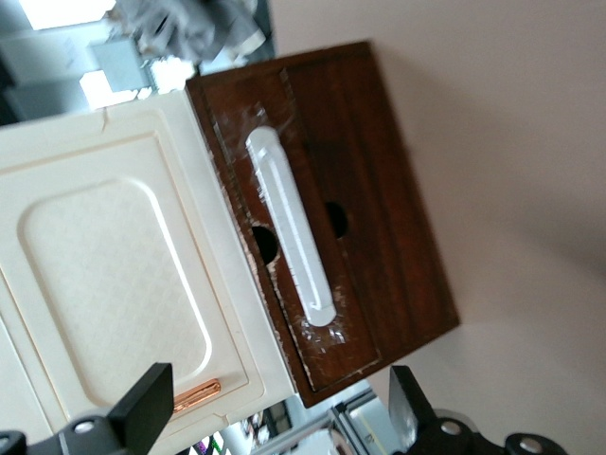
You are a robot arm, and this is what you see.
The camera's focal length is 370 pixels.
Seen from the camera, the cream panel located at column 114, row 283 lies at a depth of 34.1 cm.
Side to side, the width of the silver handle located at column 289, row 227 is about 3.2 cm.
The camera is separated from the silver handle located at column 289, row 227 by 36.0 cm.
Taking depth into account, the silver handle located at column 289, row 227 and the cream panel located at column 114, row 283 are 17.2 cm apart.
At full length, the silver handle located at column 289, row 227 measures close to 20.9 cm.
